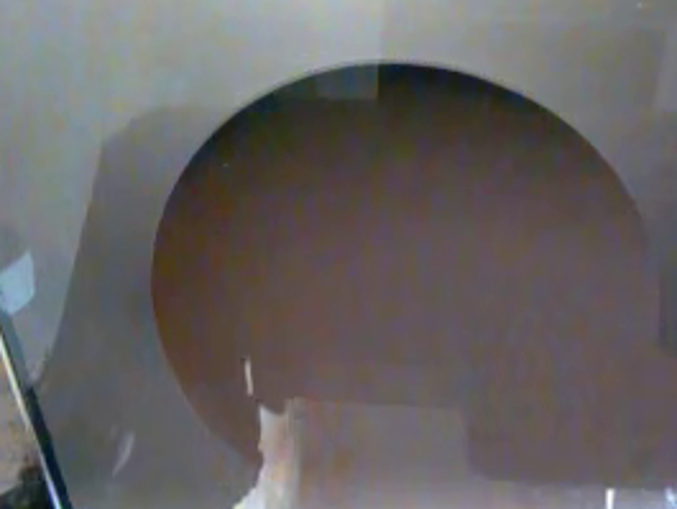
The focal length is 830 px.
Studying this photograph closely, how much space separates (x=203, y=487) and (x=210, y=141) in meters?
0.037

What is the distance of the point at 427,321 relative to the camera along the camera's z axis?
7.7cm

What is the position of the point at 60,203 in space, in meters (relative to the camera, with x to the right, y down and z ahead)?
(-0.024, -0.005, 0.078)

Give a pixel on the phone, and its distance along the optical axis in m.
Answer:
(404, 297), 0.076 m

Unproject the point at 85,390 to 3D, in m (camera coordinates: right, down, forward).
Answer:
(-0.024, 0.013, 0.085)

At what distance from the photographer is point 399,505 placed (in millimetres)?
85

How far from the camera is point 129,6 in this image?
0.228 feet

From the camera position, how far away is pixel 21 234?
0.079 m

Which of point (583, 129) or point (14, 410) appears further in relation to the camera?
point (14, 410)

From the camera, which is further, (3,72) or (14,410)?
(14,410)

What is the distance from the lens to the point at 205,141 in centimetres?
7.3

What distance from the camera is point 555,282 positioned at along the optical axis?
73 millimetres

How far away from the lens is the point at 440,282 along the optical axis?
0.247ft

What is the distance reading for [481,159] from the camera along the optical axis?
0.070 m

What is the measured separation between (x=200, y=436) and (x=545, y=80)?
0.048m
